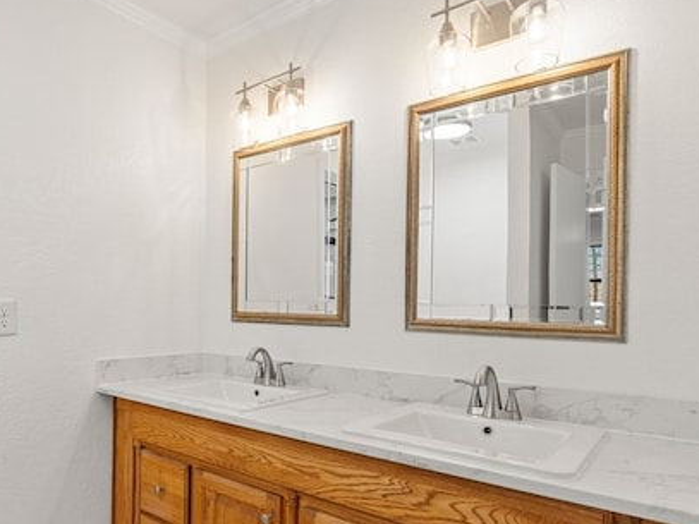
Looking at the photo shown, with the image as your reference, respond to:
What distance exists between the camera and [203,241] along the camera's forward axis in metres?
2.76

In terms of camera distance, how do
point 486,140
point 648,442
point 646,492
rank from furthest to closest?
point 486,140 > point 648,442 > point 646,492

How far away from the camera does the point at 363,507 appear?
1.52 m

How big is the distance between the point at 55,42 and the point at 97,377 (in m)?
1.34

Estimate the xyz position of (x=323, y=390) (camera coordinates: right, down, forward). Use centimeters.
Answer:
(-11, 52, 225)

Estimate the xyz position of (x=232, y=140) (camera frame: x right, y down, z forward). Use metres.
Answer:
(-0.56, -0.58, 2.69)

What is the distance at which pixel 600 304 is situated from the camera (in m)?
1.76

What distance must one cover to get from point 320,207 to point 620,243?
1.11 m

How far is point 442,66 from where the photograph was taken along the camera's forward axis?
80.3 inches

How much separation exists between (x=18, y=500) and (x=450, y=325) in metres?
1.70

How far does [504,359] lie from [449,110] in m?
0.88

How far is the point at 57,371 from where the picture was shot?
207 centimetres

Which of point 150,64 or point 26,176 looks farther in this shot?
point 150,64

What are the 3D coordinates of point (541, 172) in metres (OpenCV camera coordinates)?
(0.59, -0.28, 1.89)

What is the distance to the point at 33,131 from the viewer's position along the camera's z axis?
2050 mm

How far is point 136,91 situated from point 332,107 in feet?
2.91

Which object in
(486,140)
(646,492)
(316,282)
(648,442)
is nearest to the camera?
(646,492)

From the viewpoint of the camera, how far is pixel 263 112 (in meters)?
2.59

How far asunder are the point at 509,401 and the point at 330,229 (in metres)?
0.96

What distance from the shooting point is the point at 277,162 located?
2515 millimetres

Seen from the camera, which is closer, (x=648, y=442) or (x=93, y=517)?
(x=648, y=442)

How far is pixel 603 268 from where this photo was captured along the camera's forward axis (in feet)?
5.78

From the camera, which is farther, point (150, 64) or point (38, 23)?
point (150, 64)
